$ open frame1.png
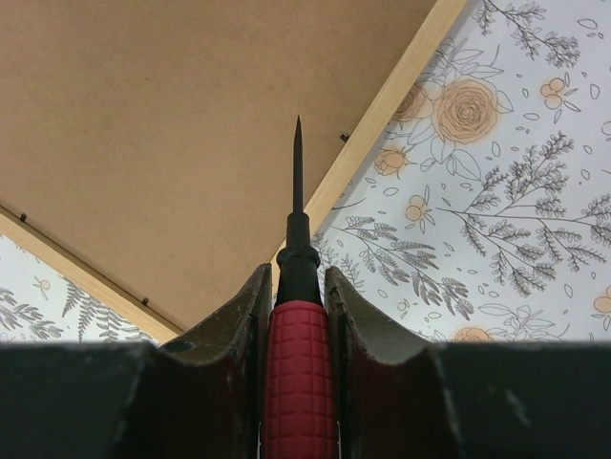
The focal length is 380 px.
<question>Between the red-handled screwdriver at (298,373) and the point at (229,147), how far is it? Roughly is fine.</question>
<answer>The Euclidean distance from the point at (229,147) to the red-handled screwdriver at (298,373) measures 0.19 m.</answer>
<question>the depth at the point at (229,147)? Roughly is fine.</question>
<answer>The z-distance from the camera to the point at (229,147) is 0.26 m.</answer>
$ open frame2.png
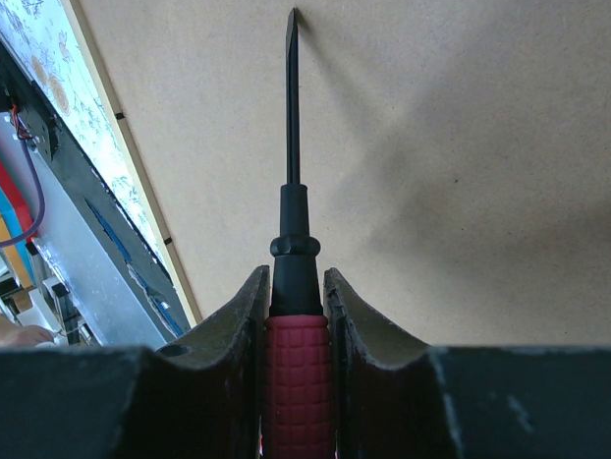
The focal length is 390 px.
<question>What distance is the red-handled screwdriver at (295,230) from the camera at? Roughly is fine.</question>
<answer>The depth of the red-handled screwdriver at (295,230) is 0.12 m.</answer>
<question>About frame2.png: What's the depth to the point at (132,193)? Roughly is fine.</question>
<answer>The depth at the point at (132,193) is 0.34 m.</answer>
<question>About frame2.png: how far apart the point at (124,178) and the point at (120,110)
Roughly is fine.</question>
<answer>Taking depth into account, the point at (124,178) and the point at (120,110) are 0.09 m apart.</answer>
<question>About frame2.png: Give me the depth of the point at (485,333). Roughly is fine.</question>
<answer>The point at (485,333) is at a depth of 0.14 m.</answer>
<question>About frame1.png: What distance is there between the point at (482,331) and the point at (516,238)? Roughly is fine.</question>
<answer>The point at (482,331) and the point at (516,238) sit about 0.07 m from each other.</answer>
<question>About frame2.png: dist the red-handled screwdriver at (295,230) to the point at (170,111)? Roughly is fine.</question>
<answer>The real-world distance between the red-handled screwdriver at (295,230) and the point at (170,111) is approximately 0.15 m.</answer>
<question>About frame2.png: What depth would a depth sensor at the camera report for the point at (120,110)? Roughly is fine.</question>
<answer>The distance between the lens and the point at (120,110) is 0.27 m.</answer>
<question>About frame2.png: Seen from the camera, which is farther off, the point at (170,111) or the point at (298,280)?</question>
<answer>Of the point at (170,111) and the point at (298,280), the one with the larger depth is the point at (170,111).</answer>
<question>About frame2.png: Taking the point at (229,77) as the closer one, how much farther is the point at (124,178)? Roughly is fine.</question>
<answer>Seen from the camera, the point at (124,178) lies further off than the point at (229,77) by about 0.16 m.</answer>
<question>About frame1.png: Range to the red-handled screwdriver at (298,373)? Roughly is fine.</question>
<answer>Seen from the camera, the red-handled screwdriver at (298,373) lies at a depth of 0.10 m.</answer>
